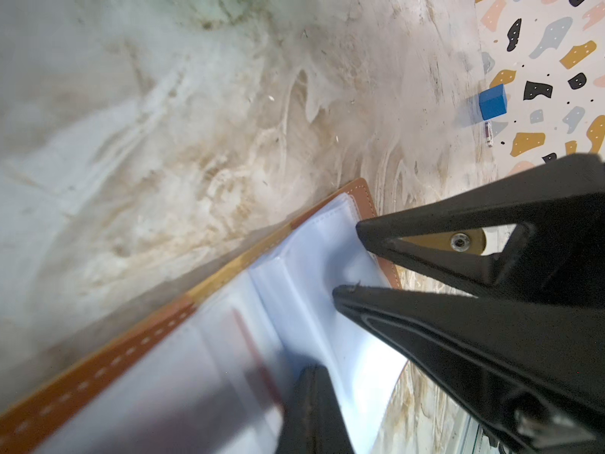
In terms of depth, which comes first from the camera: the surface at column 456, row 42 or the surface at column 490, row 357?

The surface at column 490, row 357

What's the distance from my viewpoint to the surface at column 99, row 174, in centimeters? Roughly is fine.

Roughly 6 centimetres

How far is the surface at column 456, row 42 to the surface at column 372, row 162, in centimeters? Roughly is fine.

Roughly 29 centimetres

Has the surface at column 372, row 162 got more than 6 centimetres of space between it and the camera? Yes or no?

Yes

